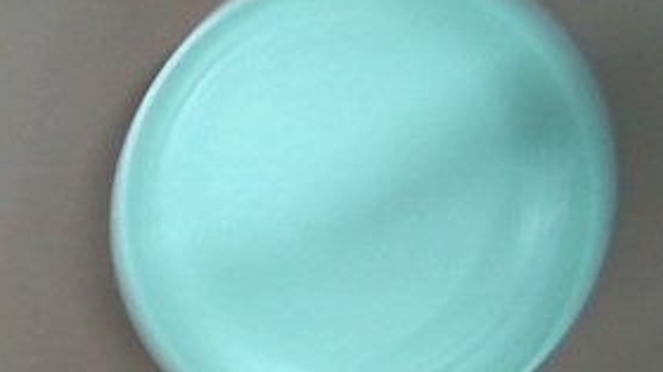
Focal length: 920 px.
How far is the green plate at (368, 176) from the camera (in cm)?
38.3
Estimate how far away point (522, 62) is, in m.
0.36
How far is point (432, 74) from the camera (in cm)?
37.2
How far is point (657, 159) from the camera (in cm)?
39.5
